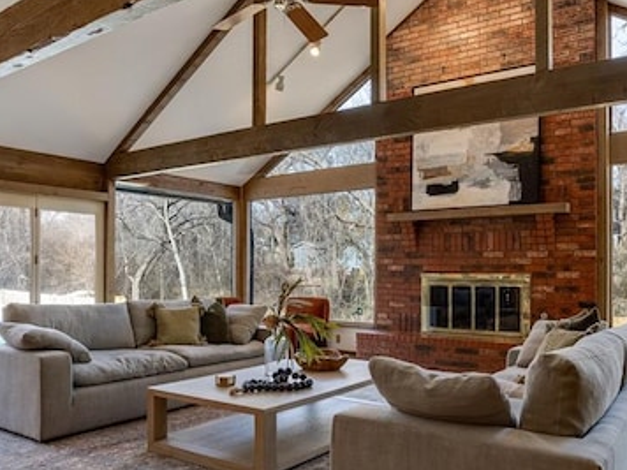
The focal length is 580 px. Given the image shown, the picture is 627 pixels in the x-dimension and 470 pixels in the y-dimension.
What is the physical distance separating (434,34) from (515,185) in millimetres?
2069

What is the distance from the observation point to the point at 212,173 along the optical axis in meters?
8.06

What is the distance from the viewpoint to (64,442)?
3.77 m

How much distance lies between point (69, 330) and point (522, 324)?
414cm

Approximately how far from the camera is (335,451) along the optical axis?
221cm

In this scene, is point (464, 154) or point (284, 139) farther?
point (464, 154)

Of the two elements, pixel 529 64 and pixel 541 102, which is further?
pixel 529 64

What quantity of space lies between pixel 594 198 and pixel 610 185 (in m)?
0.25

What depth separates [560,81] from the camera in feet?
11.6

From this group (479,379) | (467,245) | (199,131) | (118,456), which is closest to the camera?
(479,379)

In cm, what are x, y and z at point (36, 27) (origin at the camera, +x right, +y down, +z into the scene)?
(-138, -104, 311)

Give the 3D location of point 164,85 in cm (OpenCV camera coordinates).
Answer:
(-161, -163, 662)

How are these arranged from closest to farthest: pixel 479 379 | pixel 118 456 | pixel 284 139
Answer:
pixel 479 379 → pixel 118 456 → pixel 284 139

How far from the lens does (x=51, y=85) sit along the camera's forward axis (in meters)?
5.90

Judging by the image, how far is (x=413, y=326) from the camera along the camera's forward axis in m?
6.42

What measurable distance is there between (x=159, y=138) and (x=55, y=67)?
1626 mm

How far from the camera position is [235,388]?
3.54 meters

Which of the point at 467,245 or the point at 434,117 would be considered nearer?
the point at 434,117

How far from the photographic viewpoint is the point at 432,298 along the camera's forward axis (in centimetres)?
629

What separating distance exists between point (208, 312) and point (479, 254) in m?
2.83

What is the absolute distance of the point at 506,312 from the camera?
5.74 m

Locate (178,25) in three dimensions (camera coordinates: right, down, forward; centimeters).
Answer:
(-130, -205, 594)

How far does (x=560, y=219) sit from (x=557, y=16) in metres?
2.00
